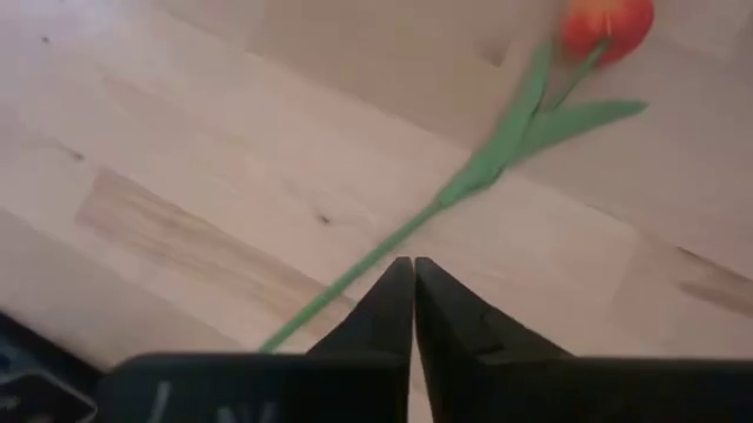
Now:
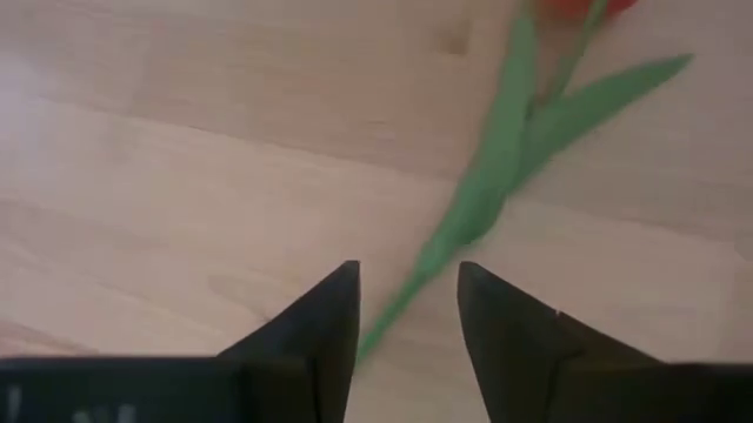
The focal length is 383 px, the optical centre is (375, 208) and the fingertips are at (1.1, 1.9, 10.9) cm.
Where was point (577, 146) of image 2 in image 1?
[559, 145]
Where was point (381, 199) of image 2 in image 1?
[419, 151]
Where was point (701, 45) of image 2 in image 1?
[655, 99]
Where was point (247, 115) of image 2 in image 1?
[334, 71]
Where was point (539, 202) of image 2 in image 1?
[526, 176]
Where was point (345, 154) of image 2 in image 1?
[400, 115]
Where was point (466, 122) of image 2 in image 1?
[488, 112]
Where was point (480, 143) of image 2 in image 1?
[495, 128]
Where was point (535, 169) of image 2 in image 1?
[528, 154]
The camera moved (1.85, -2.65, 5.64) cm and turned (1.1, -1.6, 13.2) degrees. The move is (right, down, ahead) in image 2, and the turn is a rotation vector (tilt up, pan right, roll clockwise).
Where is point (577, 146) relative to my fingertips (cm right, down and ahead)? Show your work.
Same point in image 1: (559, 145)
Lens distortion: small
Without the rotation = (559, 145) rotated by (-1.1, 1.6, -13.2) degrees = (553, 110)
Parallax in y = 110 - 146 = -36 px
Pixels from centre = 110 - 208 = -98 px
Depth = (focal length · move down - pixels from centre · move ahead) / parallax = (383 · (-2.65) - (-98) · 5.64) / (-36) = (-1014.95 - (-552.72)) / (-36) = -462.23 / (-36) = 12.8 cm
Right of the camera = (x - centre x) · depth / focal length = (577 - 375) · 12.8 / 383 = 6.8 cm
Down from the camera = (y - centre y) · depth / focal length = (146 - 208) · 12.8 / 383 = -2.1 cm
Offset = (right, down, depth) - fingertips = (6.8, -2.1, 12.8) - (1.1, 1.9, 10.9) = (5.7, -4.0, 1.9) cm
If I closed now, would that point be between the fingertips? no
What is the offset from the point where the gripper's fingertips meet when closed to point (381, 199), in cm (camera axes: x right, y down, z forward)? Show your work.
Same point in image 1: (419, 151)
Lens distortion: small
Without the rotation = (419, 151) rotated by (-1.1, 1.6, -13.2) degrees = (416, 149)
Parallax in y = 149 - 199 = -50 px
Pixels from centre = 149 - 208 = -59 px
Depth = (focal length · move down - pixels from centre · move ahead) / parallax = (383 · (-2.65) - (-59) · 5.64) / (-50) = (-1014.95 - (-332.76)) / (-50) = -682.19 / (-50) = 13.6 cm
Right of the camera = (x - centre x) · depth / focal length = (381 - 375) · 13.6 / 383 = 0.2 cm
Down from the camera = (y - centre y) · depth / focal length = (199 - 208) · 13.6 / 383 = -0.3 cm
Offset = (right, down, depth) - fingertips = (0.2, -0.3, 13.6) - (1.1, 1.9, 10.9) = (-0.9, -2.2, 2.7) cm
If I closed now, would that point be between the fingertips? no
